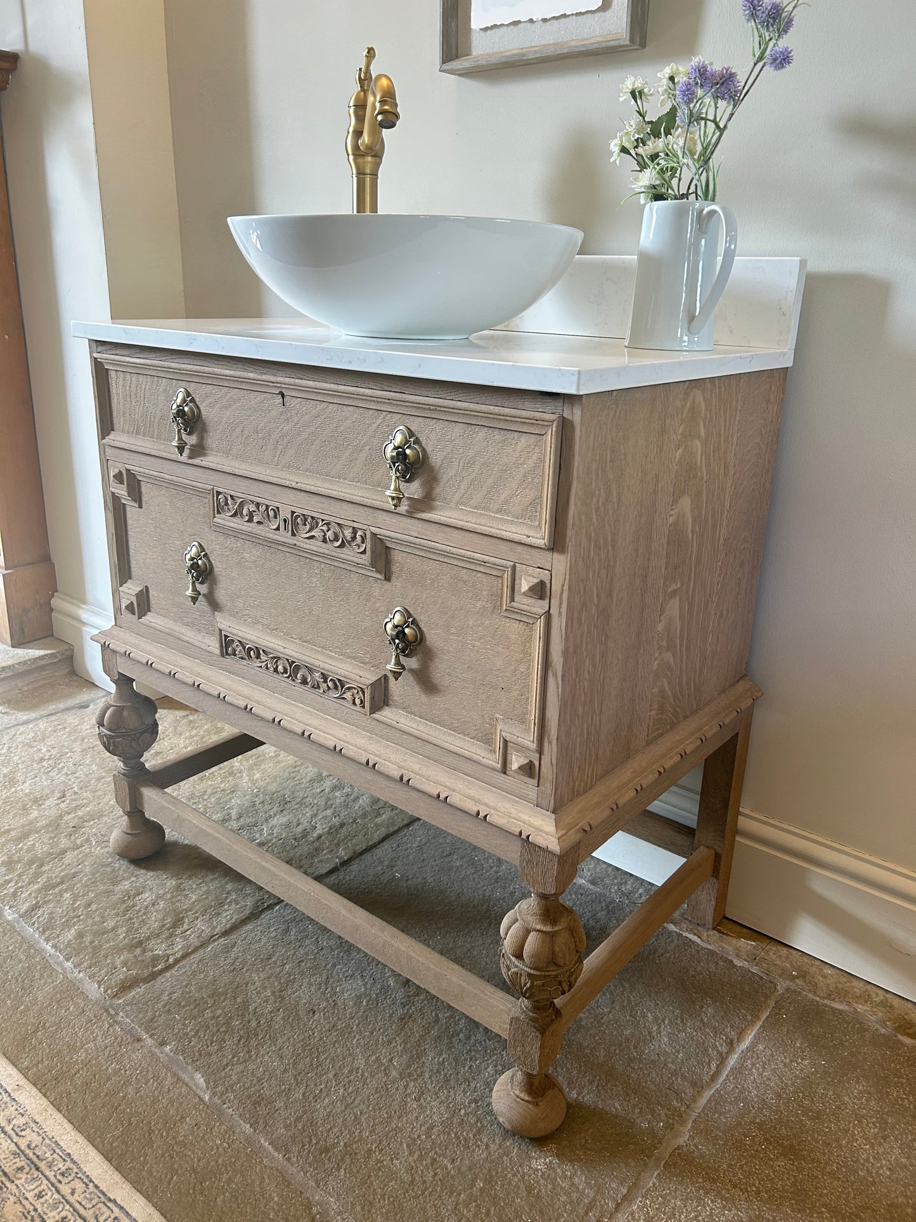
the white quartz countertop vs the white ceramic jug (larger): The white quartz countertop.
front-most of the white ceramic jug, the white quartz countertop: The white quartz countertop.
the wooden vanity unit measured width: 2.6 feet.
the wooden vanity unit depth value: 4.9 feet.
